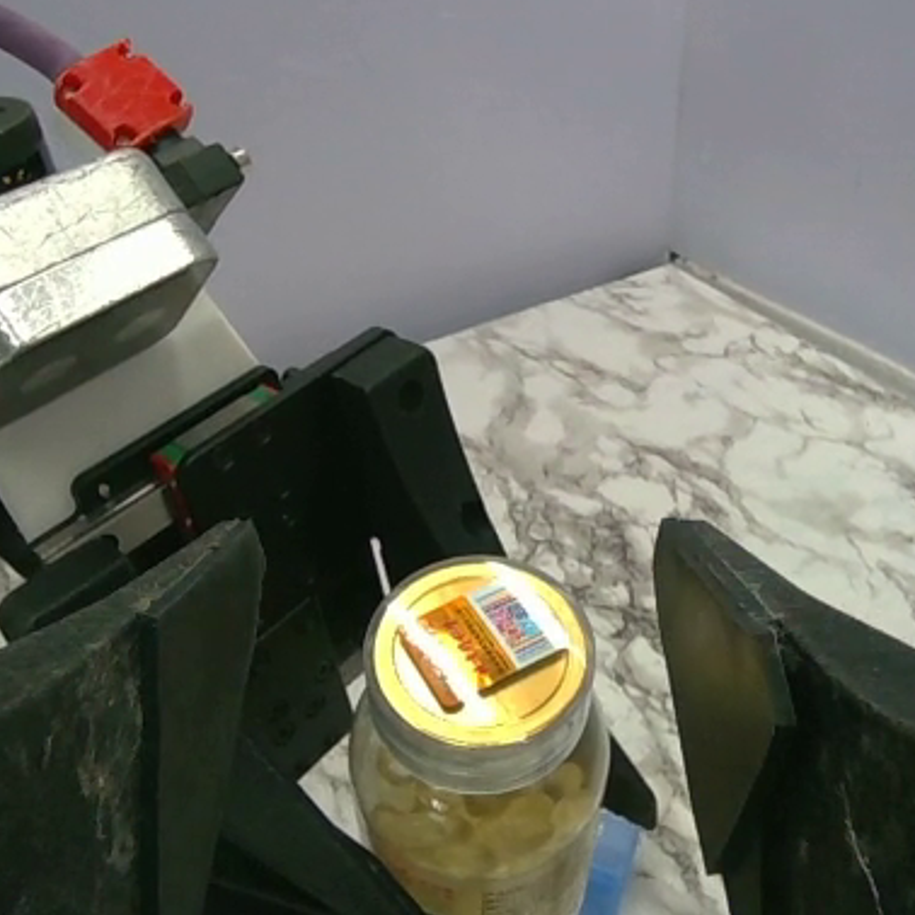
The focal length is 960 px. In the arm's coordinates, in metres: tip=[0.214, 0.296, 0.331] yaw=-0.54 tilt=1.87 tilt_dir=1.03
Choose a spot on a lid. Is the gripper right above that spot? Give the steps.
Lid: at (478, 652)
Spot straight below the gripper: (462, 646)
Offset right in the picture ≈ 0.003 m
Offset up in the picture ≈ -0.001 m
Picture right, in the arm's axes = (cos(yaw), sin(yaw)) = (cos(-0.54), sin(-0.54)) = (0.858, -0.514)
Picture up, in the arm's axes = (-sin(yaw), cos(yaw)) = (0.514, 0.858)
Move = offset right × picture right + offset up × picture up = 0.003 × (0.858, -0.514) + (-0.001) × (0.514, 0.858) = (0.002, -0.002) m
Target = tip + move = (0.214, 0.296) + (0.002, -0.002) = (0.216, 0.294) m
Length of the move = √(0.002² + (-0.002)²) = 0.003 m
Lined up (within 0.02 m)? 0.003 < 0.02, so yes
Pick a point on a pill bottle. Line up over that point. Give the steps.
Pill bottle: at (478, 737)
Spot straight below the gripper: (462, 646)
Offset right in the picture ≈ 0.003 m
Offset up in the picture ≈ -0.016 m
Picture right, in the arm's axes = (cos(yaw), sin(yaw)) = (cos(-0.54), sin(-0.54)) = (0.858, -0.514)
Picture up, in the arm's axes = (-sin(yaw), cos(yaw)) = (0.514, 0.858)
Move = offset right × picture right + offset up × picture up = 0.003 × (0.858, -0.514) + (-0.016) × (0.514, 0.858) = (-0.006, -0.015) m
Target = tip + move = (0.214, 0.296) + (-0.006, -0.015) = (0.208, 0.281) m
Length of the move = √((-0.006)² + (-0.015)²) = 0.016 m
Lined up before moving (within 0.02 m)? 0.016 < 0.02, so yes
